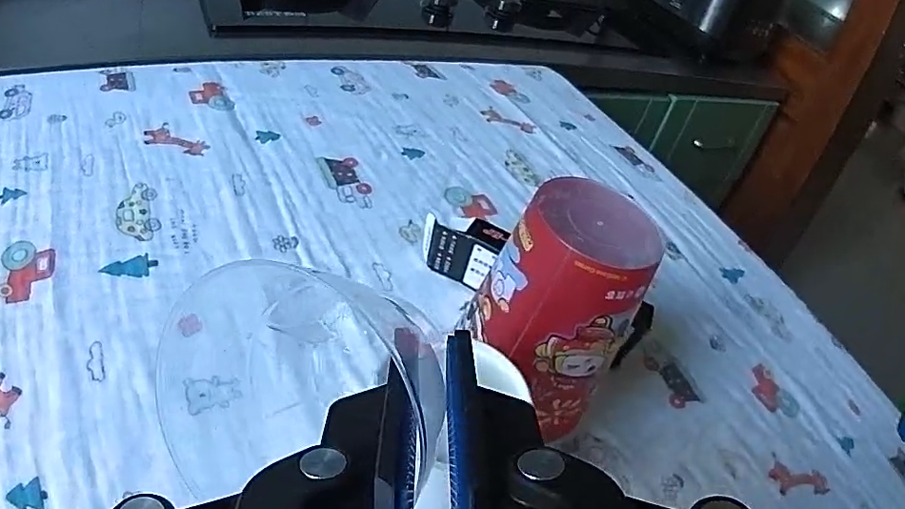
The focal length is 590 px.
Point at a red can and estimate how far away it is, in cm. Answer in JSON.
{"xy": [558, 299], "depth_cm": 20.8}
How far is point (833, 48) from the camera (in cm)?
99.1
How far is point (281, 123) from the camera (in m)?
0.429
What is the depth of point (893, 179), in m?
3.334
